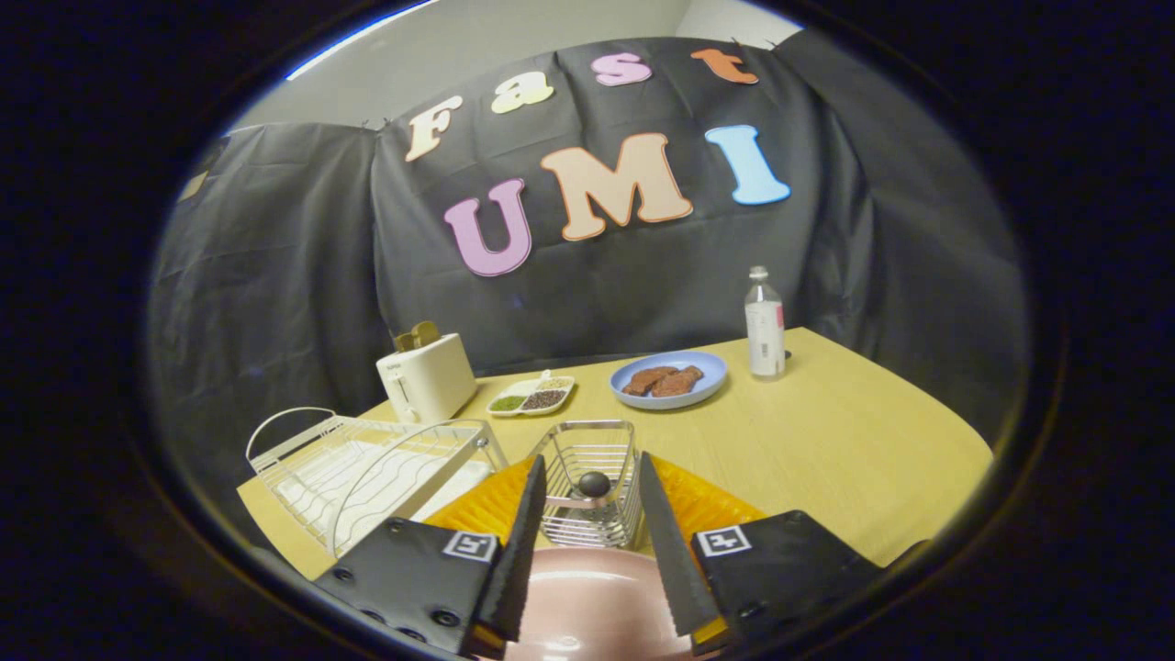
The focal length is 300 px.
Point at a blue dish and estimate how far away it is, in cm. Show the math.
Pixel: (679, 359)
Endpoints: (612, 390), (726, 371)
Apparent span = √((726 - 612)² + (390 - 371)²) = 116 px
Real span ≈ 20.0 cm
Depth = focal length × real span / apparent span = 300 × 20.0 / 116 = 51.7 cm
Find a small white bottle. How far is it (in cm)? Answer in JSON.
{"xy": [765, 304], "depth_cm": 41.7}
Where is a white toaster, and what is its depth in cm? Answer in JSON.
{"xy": [426, 375], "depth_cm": 49.6}
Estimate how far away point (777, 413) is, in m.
0.337
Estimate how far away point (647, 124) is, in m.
0.610
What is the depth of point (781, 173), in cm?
56.9
